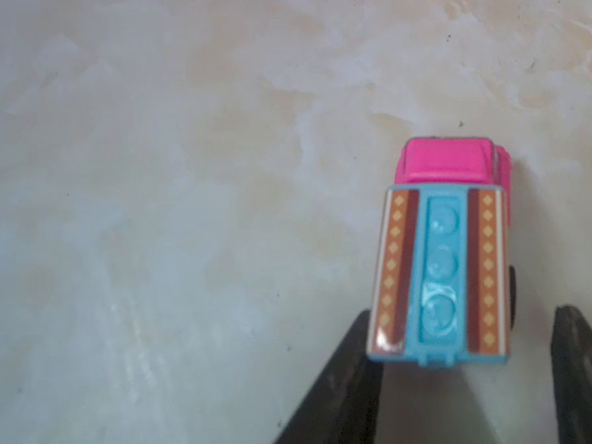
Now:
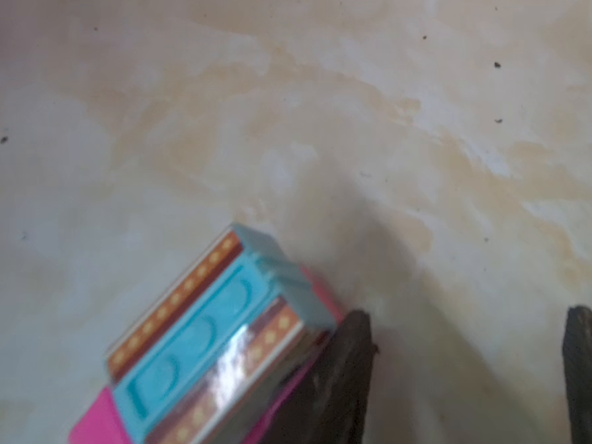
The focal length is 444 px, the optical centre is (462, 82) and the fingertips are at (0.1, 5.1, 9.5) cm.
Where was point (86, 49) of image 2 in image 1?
out of view
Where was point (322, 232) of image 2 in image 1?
[513, 27]
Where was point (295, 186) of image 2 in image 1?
out of view
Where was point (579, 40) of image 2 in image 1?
out of view
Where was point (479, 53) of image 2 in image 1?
out of view
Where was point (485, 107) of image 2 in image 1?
out of view
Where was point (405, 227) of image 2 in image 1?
[576, 32]
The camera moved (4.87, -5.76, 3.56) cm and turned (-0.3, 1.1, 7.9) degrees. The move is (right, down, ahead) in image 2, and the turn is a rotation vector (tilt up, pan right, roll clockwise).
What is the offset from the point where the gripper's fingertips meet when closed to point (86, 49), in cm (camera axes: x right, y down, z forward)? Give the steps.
Match in image 1: out of view, so can't triangulate
Depth ~ 14.7 cm
Right of the camera = (x - centre x) * depth / focal length = (86 - 462) * 14.7 / 444 = -12.4 cm
Down from the camera = (y - centre y) * depth / focal length = (49 - 82) * 14.7 / 444 = -1.1 cm
Offset = (right, down, depth) - fingertips = (-12.4, -1.1, 14.7) - (0.1, 5.1, 9.5) = (-12.5, -6.2, 5.2) cm
Would the fingertips close on that exact spot? no
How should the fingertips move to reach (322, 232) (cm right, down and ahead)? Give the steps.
Match in image 1: (513, 27)
Lens distortion: small
Without the rotation = (513, 27) rotated by (0.3, -1.1, -7.9) degrees = (496, 19)
Parallax in y = 19 - 232 = -213 px
Pixels from centre = 19 - 82 = -63 px
Depth = (focal length * move down - pixels from centre * move ahead) / parallax = (444 * (-5.76) - (-63) * 3.56) / (-213) = (-2557.44 - (-224.28)) / (-213) = -2333.16 / (-213) = 11.0 cm
Right of the camera ~ -3.5 cm
Down from the camera ~ 3.5 cm
Offset = (right, down, depth) - fingertips = (-3.5, 3.5, 11.0) - (0.1, 5.1, 9.5) = (-3.6, -1.6, 1.5) cm
Would the fingertips close on that exact spot? no
